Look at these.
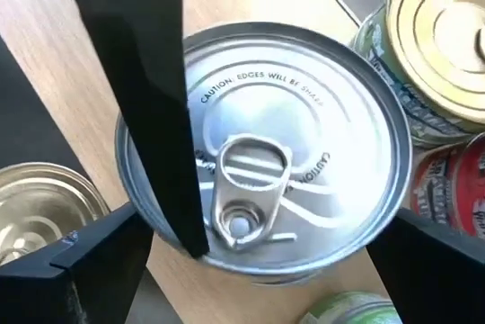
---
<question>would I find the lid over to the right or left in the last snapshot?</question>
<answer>left</answer>
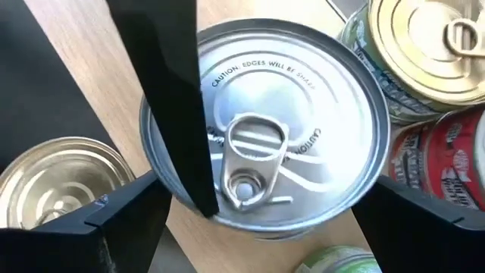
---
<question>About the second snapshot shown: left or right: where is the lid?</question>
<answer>left</answer>
